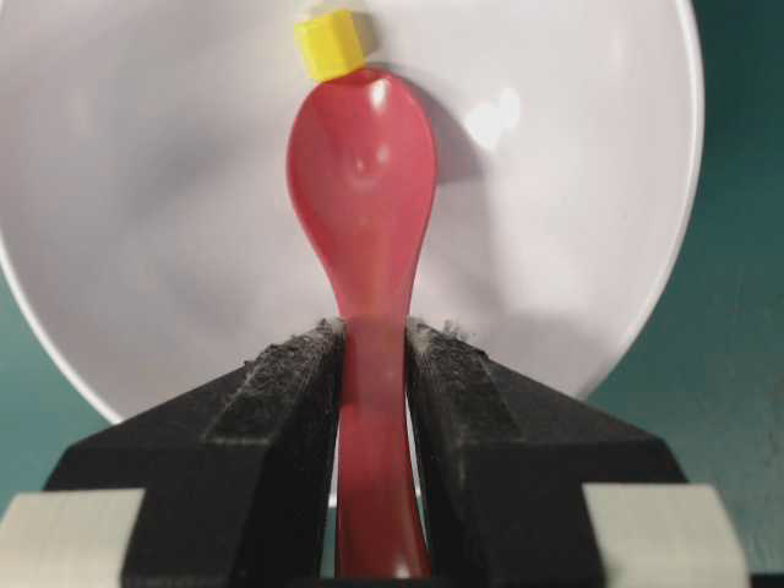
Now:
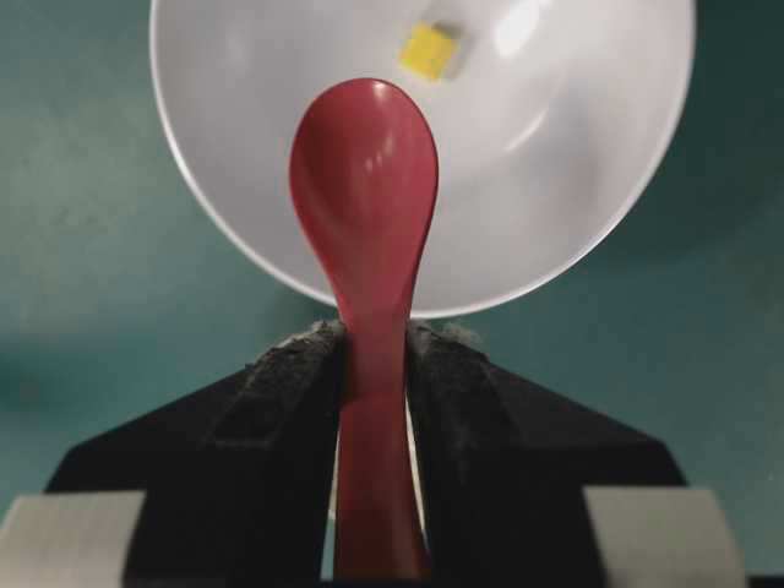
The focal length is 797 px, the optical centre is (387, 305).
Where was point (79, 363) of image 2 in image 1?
out of view
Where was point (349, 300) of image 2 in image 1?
moved
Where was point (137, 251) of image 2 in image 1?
out of view
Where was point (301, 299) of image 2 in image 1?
hidden
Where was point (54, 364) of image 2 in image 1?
out of view
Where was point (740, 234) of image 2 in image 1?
hidden
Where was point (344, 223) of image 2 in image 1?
moved
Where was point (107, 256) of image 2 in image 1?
out of view
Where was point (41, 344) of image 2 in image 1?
out of view
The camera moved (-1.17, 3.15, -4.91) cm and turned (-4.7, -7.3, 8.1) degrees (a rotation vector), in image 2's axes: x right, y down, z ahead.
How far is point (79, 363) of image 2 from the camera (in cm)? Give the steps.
In image 1: out of view, so can't triangulate
Depth by eye ≈ 34.7 cm
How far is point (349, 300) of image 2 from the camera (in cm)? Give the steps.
In image 1: it moved, so can't triangulate
Depth by eye ≈ 16.6 cm
